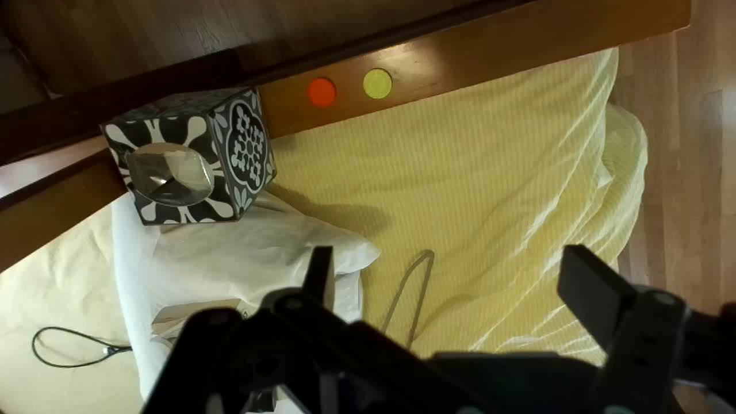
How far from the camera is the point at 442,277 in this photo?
70.0 cm

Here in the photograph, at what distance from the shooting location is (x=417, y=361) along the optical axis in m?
0.087

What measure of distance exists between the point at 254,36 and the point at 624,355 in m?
0.755

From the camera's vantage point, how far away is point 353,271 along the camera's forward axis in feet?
1.953

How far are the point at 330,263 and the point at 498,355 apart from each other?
0.066 metres

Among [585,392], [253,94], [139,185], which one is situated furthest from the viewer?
[253,94]

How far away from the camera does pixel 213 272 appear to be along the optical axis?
0.541m

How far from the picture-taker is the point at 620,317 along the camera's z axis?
0.410 ft

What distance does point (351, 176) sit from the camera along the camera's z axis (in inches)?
25.25

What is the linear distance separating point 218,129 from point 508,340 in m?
0.549

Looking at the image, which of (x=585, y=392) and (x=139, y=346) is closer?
(x=585, y=392)

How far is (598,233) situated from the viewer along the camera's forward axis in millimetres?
622

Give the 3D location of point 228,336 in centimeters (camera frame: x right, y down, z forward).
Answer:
(-3.4, 3.1, 10.2)

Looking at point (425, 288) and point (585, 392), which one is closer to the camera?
point (585, 392)

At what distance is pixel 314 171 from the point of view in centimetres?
64.5

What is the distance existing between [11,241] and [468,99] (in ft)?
1.680

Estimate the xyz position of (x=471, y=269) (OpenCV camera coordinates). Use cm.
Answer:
(15.9, 9.5, 66.7)

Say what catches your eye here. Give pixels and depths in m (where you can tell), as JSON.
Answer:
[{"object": "patterned tissue box", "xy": [184, 173], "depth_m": 0.467}, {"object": "yellow disc", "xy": [377, 83], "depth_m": 0.506}, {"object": "hanger", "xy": [420, 301]}, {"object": "red disc", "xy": [321, 91], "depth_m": 0.520}]
